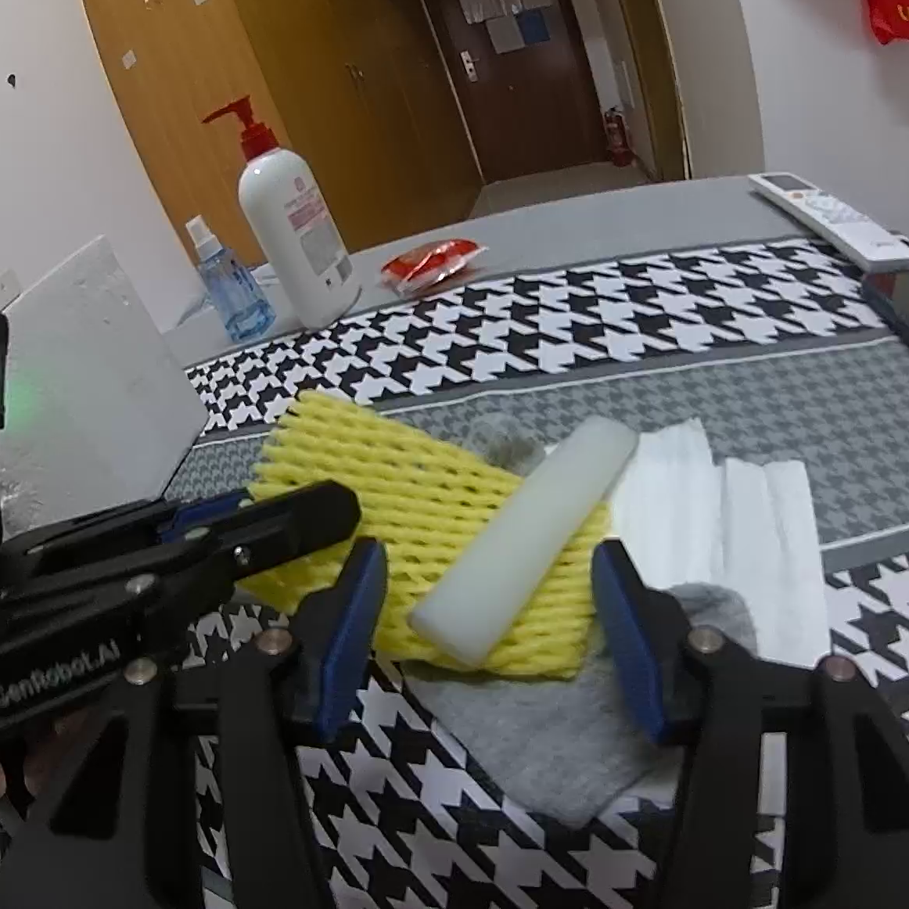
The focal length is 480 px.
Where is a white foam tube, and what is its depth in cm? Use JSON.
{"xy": [485, 589], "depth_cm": 11.7}
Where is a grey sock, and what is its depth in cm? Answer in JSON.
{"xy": [563, 748], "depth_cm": 10.1}
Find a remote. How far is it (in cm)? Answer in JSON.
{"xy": [876, 250], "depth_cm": 20.9}
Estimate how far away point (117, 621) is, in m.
0.068
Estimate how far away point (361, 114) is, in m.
1.588
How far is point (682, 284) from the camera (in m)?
0.263
